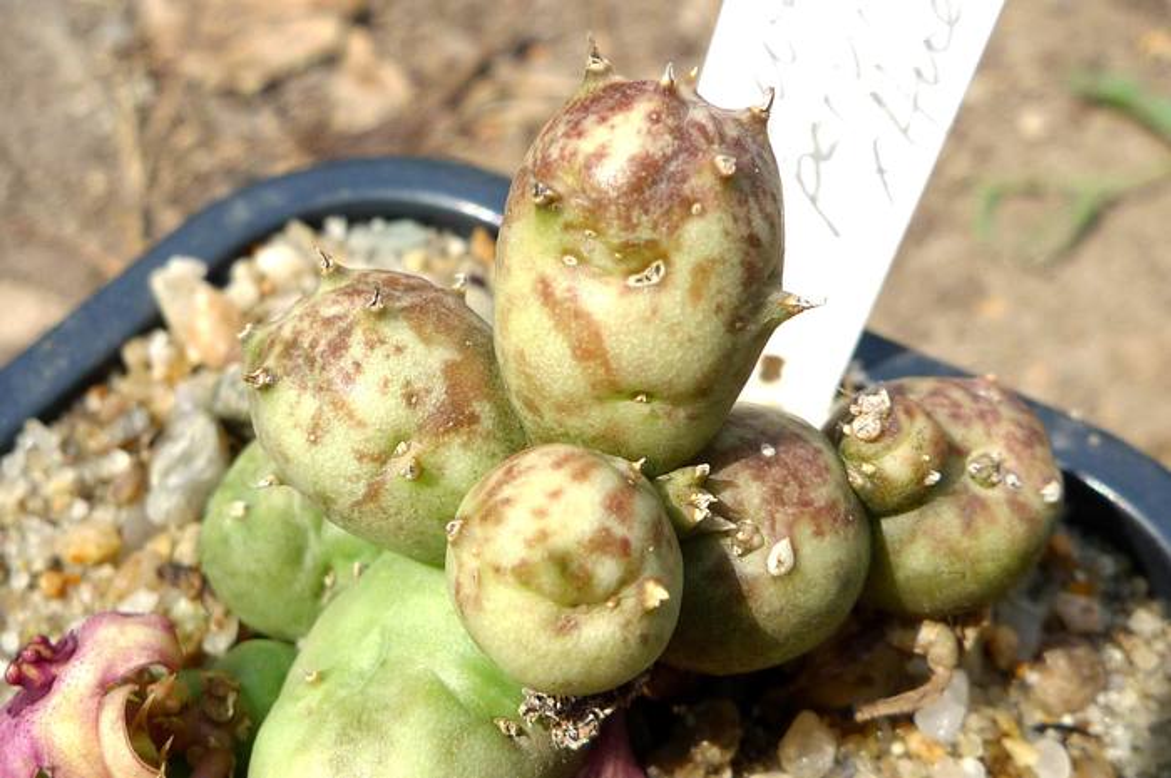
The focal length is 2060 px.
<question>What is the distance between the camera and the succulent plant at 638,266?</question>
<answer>113mm</answer>
